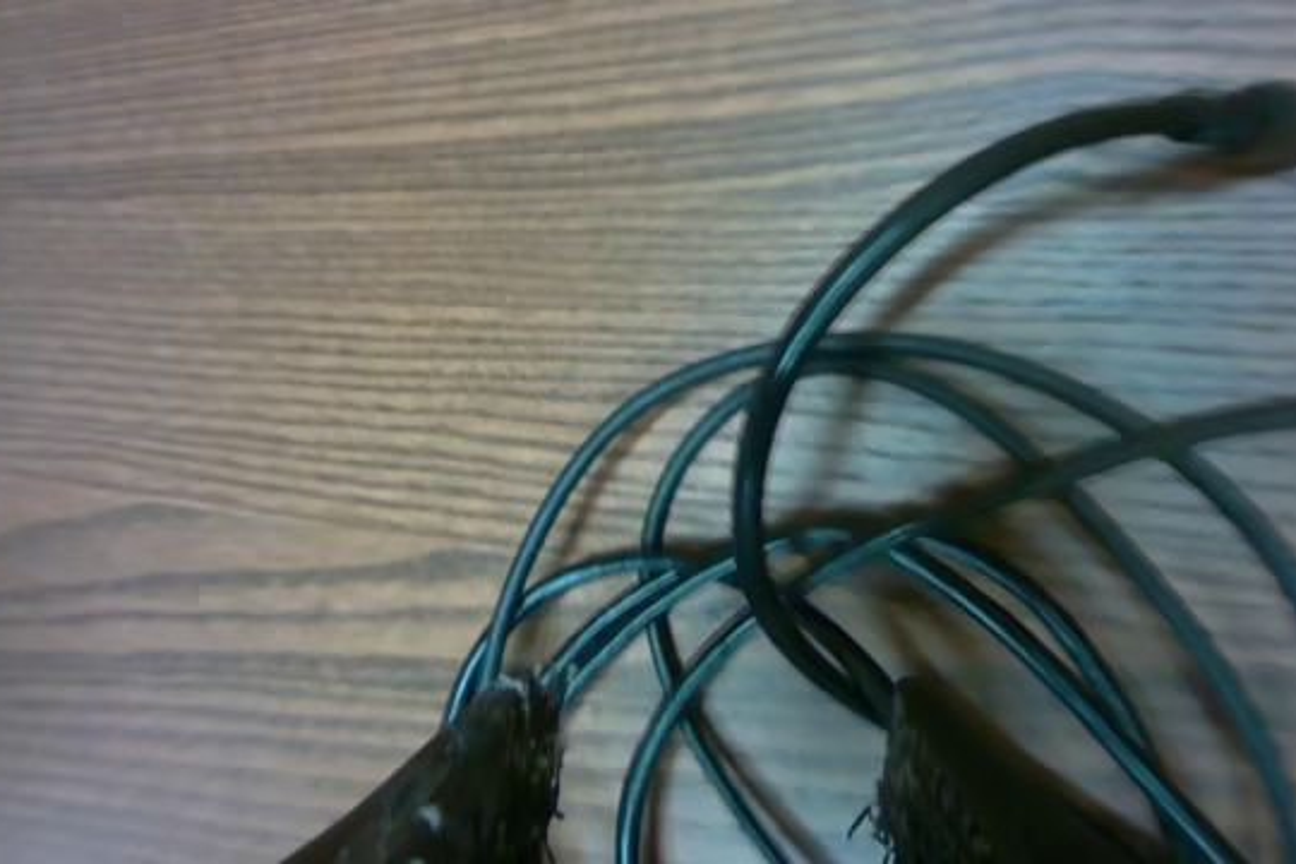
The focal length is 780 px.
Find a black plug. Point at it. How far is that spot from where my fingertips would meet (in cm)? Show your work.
Where the fingertips would meet: at (728, 714), depth ≈ 9.5 cm
Black plug: at (1278, 121), depth ≈ 13.1 cm
Ahead = object depth − fingertip depth = 13.1 − 9.5 = 3.6 cm
Right of the fingertips ≈ 9.3 cm
Down from the fingertips ≈ -8.7 cm
Total distance = √(ahead² + right² + down²) = √(3.6² + 9.3² + (-8.7)²) = 13.2 cm
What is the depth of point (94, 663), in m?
0.216
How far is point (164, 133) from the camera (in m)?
0.210
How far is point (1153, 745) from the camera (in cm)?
13.5
